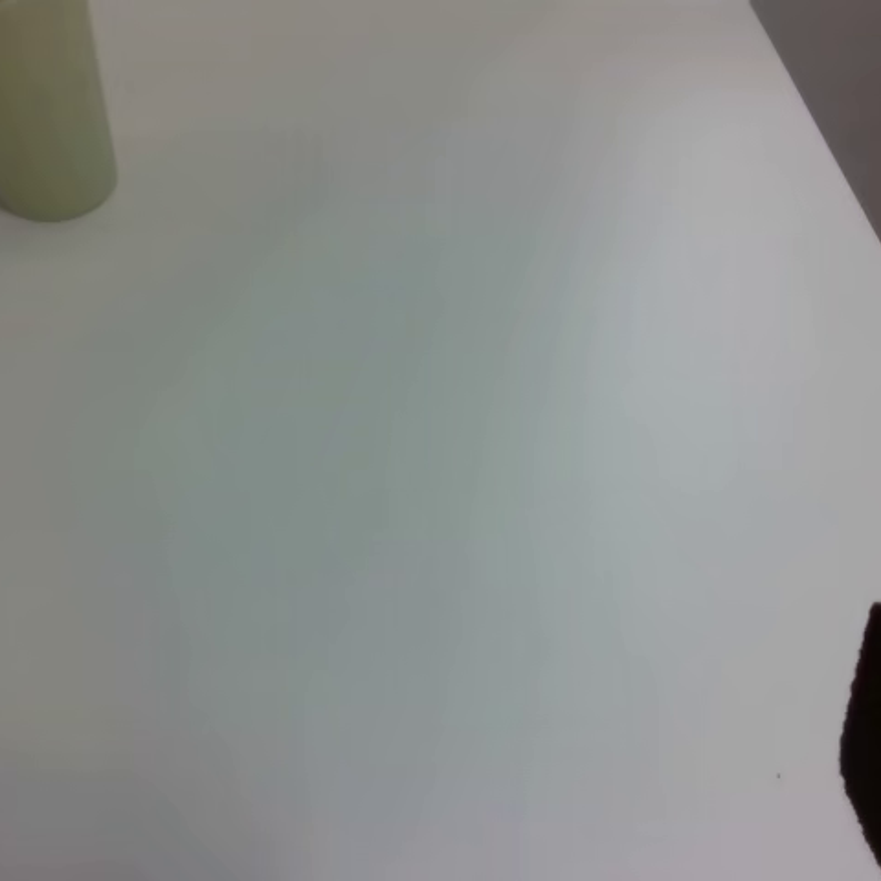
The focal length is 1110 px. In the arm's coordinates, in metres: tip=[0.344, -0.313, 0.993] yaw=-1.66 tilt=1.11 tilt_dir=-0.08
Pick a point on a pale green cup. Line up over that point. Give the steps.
Pale green cup: at (11, 101)
Going straight down, the gripper lands: below the picture
Error right in the picture ~ -0.135 m
Error up in the picture ~ 0.332 m
Picture right, in the arm's axes = (cos(yaw), sin(yaw)) = (cos(-1.66), sin(-1.66)) = (-0.089, -0.996)
Picture up, in the arm's axes = (-sin(yaw), cos(yaw)) = (0.996, -0.089)
Move = error right * picture right + error up * picture up = -0.135 * (-0.089, -0.996) + 0.332 * (0.996, -0.089) = (0.343, 0.105) m
New position = tip + move = (0.344, -0.313) + (0.343, 0.105) = (0.687, -0.208) m
Length of the move = sqrt(0.343**2 + 0.105**2) = 0.359 m
Lined up before the move (within 0.02 m)? 0.359 >= 0.02, so no
